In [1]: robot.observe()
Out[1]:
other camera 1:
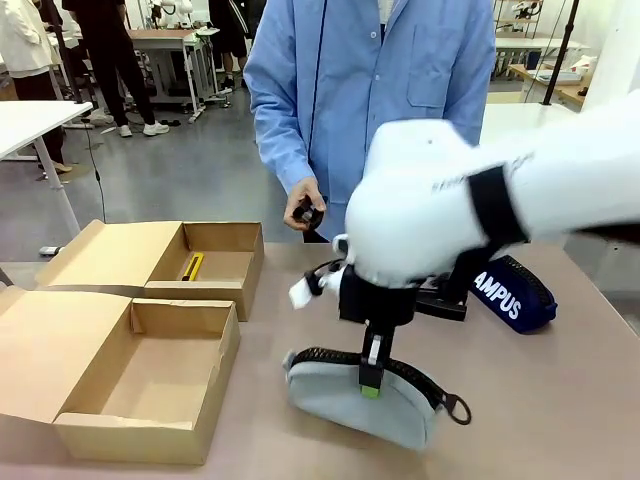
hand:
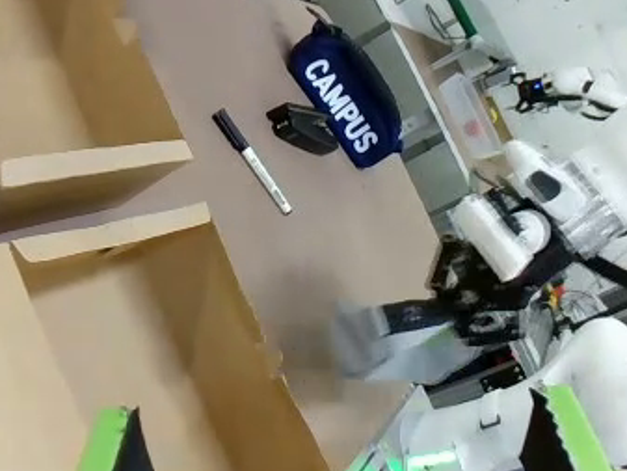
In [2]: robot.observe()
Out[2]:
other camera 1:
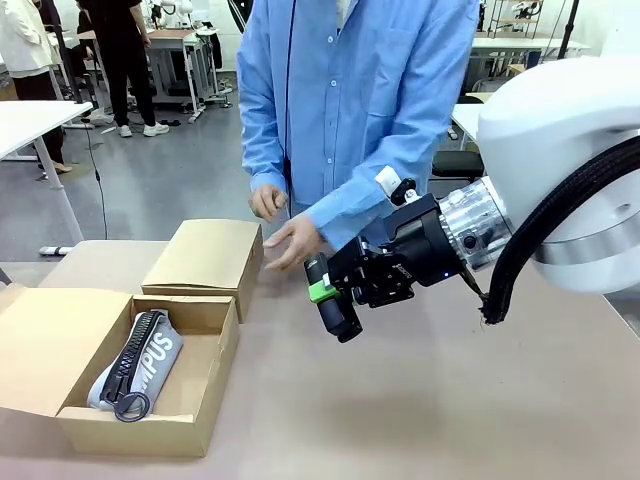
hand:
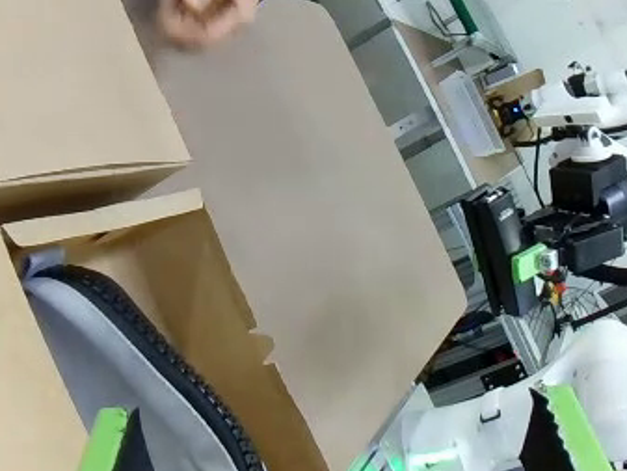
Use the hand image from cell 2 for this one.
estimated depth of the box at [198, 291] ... 50 centimetres
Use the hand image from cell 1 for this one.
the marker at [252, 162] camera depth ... 72 centimetres
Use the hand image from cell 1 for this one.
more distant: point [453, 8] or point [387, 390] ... point [453, 8]
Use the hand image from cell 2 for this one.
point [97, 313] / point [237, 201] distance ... 34 centimetres
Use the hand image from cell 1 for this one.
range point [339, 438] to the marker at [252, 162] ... 30 centimetres
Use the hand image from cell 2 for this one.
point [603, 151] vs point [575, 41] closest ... point [603, 151]
